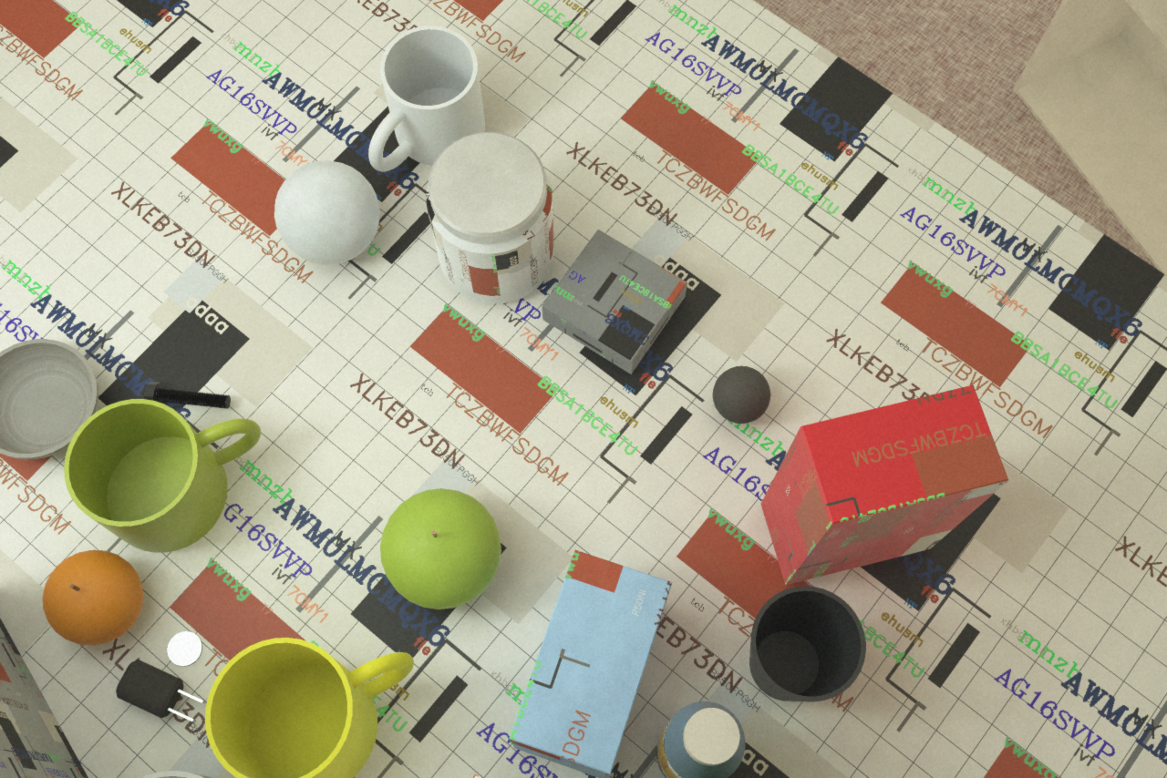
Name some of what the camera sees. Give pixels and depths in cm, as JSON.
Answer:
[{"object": "plug", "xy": [151, 690], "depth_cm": 84.5}, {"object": "ball", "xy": [741, 394], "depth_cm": 89.2}]

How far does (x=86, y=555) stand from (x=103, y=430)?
0.08 meters

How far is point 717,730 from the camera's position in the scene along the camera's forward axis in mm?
723

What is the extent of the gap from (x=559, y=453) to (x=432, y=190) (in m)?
0.20

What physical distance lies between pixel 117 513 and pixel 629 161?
0.45m

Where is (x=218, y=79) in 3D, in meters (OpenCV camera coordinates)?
(-0.281, -0.238, 1.017)

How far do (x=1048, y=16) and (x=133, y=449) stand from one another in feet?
4.97

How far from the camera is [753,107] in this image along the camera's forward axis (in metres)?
1.01

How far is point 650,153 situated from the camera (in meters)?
1.00

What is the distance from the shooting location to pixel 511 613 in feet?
2.89

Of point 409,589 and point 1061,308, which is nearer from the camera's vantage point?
point 409,589

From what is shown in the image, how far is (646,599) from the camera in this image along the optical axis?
0.81 metres

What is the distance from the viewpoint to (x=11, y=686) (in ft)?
2.67

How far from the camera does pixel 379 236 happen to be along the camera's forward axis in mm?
973

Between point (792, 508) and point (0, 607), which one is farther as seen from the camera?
point (0, 607)

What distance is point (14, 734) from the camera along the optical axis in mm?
764

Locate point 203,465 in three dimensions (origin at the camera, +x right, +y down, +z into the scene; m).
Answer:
(-0.244, 0.049, 0.851)

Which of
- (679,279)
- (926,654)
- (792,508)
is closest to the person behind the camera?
(792,508)
